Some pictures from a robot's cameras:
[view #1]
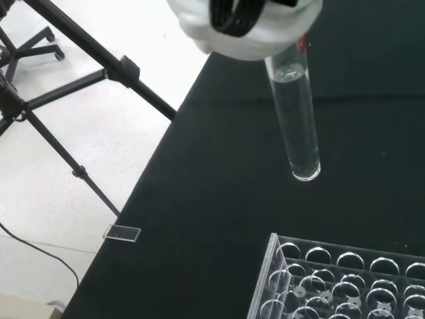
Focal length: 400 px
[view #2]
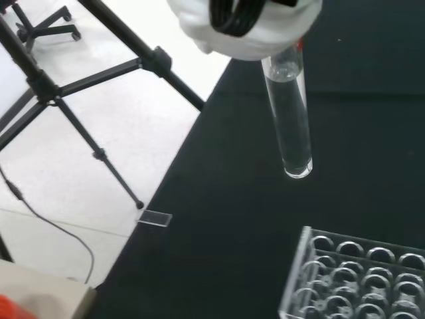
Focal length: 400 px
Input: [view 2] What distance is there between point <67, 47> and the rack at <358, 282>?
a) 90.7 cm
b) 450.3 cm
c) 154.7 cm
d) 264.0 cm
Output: d
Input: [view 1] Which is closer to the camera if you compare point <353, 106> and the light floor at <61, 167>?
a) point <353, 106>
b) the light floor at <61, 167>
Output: a
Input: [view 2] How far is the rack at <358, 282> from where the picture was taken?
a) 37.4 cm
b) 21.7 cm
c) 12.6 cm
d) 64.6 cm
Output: a
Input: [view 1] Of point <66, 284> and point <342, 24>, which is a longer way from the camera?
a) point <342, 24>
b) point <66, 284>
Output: b
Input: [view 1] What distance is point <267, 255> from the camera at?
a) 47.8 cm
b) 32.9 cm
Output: b
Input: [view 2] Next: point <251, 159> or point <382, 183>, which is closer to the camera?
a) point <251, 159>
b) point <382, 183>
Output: b
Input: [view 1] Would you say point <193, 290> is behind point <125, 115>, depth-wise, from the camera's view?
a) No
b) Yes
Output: a
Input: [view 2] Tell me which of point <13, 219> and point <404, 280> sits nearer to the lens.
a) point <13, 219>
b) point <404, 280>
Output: b
